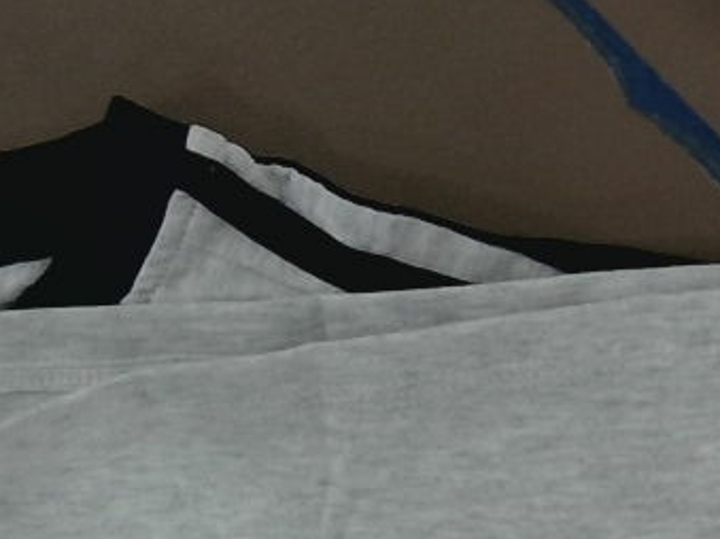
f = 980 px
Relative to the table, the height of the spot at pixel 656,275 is 0 mm.
